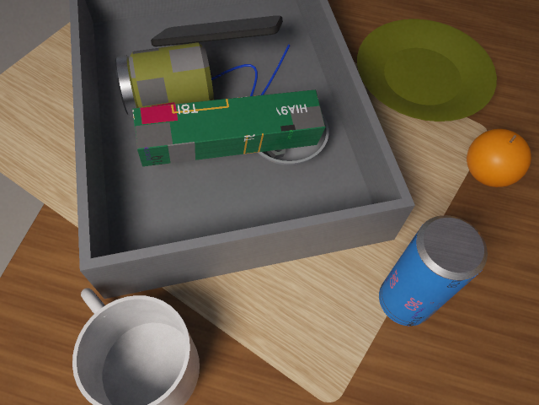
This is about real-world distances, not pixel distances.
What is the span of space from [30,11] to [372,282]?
5.332ft

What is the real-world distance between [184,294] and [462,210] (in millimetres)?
311

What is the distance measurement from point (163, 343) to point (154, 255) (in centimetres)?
9.2

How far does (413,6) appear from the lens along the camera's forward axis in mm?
689

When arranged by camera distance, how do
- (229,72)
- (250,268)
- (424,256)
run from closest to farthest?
(424,256), (250,268), (229,72)

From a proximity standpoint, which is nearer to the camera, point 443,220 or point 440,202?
point 443,220

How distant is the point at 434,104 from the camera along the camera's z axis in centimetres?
59.4

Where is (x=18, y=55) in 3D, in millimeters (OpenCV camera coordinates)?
(-793, -465, 1518)

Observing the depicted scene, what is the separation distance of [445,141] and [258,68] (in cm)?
24.8

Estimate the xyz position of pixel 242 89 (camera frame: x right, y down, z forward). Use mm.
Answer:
(-33, -141, 599)

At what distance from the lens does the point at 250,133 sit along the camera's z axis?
18.96 inches

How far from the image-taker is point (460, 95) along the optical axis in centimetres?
59.9

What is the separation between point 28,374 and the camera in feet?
1.414

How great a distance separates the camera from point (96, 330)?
1.297 feet

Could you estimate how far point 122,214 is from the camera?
50.8 cm

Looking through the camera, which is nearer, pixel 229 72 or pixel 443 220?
pixel 443 220

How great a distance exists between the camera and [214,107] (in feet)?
1.595
